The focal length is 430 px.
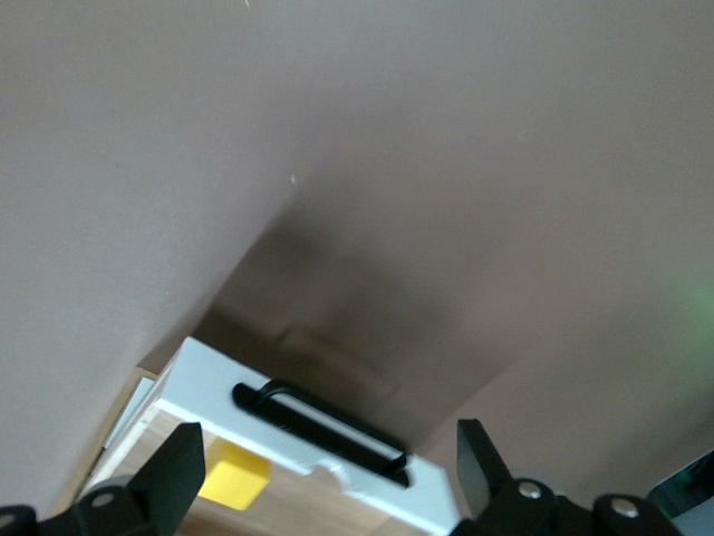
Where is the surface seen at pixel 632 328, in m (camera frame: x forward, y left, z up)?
(0.547, -0.348, -0.075)

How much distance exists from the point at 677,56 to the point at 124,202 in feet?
1.80

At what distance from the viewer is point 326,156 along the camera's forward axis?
42.3 centimetres

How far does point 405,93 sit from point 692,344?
19.90 inches

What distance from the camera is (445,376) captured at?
56.9 centimetres

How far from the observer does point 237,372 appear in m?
0.39

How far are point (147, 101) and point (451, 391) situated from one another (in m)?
0.49

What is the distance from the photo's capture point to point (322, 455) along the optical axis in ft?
1.22

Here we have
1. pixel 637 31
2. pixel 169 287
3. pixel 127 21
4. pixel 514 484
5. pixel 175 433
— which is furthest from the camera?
pixel 169 287

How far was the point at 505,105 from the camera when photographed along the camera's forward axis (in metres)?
0.41

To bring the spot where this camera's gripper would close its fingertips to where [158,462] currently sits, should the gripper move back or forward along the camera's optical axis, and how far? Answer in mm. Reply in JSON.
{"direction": "back", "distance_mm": 44}

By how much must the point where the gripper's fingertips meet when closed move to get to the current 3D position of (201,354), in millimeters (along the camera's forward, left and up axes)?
(211, 127, -14)

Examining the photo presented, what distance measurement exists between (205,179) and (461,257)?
0.28 meters

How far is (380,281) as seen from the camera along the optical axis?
1.622 ft

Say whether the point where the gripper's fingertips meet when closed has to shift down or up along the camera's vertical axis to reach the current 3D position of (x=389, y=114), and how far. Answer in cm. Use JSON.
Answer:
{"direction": "up", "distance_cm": 20.6}

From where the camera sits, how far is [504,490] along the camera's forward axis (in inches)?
4.18

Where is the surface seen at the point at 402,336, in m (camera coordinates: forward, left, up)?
(0.533, -0.052, -0.082)

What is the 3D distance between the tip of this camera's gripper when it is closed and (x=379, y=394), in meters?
0.43

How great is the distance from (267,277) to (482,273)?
0.24 metres

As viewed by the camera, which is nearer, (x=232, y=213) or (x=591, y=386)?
(x=232, y=213)

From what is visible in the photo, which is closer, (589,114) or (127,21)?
(127,21)

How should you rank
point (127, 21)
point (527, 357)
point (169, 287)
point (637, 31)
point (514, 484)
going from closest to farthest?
1. point (514, 484)
2. point (127, 21)
3. point (637, 31)
4. point (169, 287)
5. point (527, 357)

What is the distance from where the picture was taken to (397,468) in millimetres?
417

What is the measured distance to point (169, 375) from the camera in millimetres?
338

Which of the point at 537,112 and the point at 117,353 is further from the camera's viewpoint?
the point at 117,353

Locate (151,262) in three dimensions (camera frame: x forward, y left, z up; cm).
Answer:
(46.6, 22.6, 0.7)
